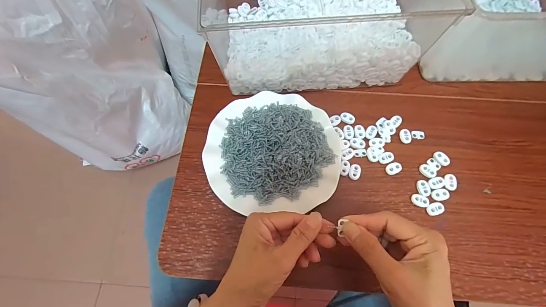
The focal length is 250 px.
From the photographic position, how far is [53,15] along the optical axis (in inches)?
20.22

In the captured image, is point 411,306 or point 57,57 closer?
point 411,306

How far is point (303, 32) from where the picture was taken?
0.382 m

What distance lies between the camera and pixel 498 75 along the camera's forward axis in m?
0.413

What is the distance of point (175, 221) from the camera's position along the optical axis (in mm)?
340

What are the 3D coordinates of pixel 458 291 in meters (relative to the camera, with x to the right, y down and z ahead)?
(0.223, 0.166, 0.304)

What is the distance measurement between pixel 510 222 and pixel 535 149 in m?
0.122

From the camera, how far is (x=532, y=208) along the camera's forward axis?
340 millimetres

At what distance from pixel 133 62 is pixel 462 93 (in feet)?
2.646

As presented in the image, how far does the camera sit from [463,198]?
1.123 ft

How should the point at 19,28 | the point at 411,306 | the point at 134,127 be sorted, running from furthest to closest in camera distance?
the point at 134,127, the point at 19,28, the point at 411,306

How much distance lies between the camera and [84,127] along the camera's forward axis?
60.8 cm

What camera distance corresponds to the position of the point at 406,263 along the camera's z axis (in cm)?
22.0

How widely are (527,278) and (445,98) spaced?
26.1 cm

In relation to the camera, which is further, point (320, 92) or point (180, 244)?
point (320, 92)

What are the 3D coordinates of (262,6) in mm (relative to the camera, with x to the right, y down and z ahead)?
(-18, -258, 443)

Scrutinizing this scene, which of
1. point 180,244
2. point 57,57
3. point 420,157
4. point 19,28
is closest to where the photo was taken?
point 180,244

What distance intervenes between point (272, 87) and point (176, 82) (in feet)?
2.138

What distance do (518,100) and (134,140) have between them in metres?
0.854

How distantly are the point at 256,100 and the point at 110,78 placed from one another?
1.663 ft

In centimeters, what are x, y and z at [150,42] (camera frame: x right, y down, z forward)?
(-37.2, -33.6, 76.7)

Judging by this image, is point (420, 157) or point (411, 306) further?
point (420, 157)

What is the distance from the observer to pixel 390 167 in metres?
0.356
